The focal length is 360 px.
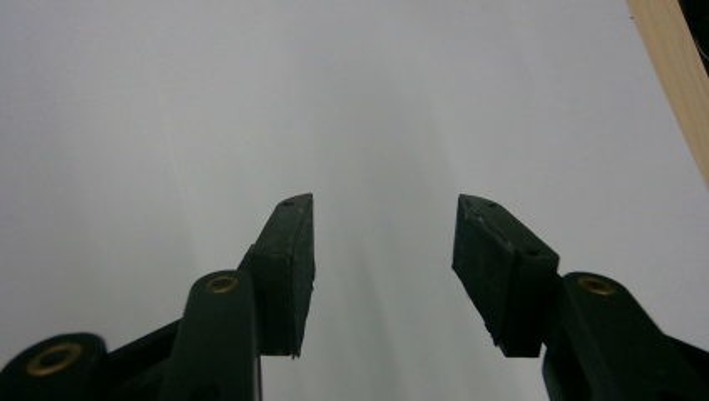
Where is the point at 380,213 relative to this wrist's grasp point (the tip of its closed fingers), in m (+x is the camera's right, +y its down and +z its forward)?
(0.007, -0.001, 0.104)

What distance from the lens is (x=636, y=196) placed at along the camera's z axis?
0.871 feet

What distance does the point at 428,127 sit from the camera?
9.30 inches

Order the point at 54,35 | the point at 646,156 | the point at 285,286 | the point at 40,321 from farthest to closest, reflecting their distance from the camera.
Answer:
the point at 646,156 → the point at 54,35 → the point at 40,321 → the point at 285,286

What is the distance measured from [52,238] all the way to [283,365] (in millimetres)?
130

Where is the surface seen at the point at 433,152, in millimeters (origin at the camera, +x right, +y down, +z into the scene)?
(52, -31, 234)

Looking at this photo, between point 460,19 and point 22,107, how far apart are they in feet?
0.889

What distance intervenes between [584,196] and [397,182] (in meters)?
0.140

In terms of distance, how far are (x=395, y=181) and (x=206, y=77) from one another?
0.413 ft

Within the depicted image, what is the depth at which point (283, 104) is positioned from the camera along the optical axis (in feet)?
0.708

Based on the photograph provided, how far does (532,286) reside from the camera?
0.073 metres

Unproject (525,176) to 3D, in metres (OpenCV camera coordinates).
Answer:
(0.118, -0.017, 0.247)

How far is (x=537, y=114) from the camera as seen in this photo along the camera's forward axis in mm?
259

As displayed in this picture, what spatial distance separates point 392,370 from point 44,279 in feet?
0.591

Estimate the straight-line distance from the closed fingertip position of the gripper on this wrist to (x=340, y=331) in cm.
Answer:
10.8

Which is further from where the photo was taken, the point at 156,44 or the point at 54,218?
the point at 156,44

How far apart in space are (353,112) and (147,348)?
0.184 m

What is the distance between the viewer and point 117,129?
0.626 ft

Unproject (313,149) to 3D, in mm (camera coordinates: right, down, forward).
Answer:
(-23, -31, 215)

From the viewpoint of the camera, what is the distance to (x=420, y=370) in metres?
0.205

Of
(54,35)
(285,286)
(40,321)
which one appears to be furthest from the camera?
(54,35)

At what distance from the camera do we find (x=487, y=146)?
0.244 m

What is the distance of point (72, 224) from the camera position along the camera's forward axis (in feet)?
0.584

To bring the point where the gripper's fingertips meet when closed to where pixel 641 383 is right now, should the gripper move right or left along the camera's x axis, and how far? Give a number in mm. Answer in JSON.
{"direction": "right", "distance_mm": 30}

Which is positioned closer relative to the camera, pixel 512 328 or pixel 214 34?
pixel 512 328

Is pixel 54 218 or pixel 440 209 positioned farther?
pixel 440 209

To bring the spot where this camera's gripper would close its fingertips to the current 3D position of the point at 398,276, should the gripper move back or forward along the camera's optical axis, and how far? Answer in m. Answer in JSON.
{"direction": "forward", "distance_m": 0.100}
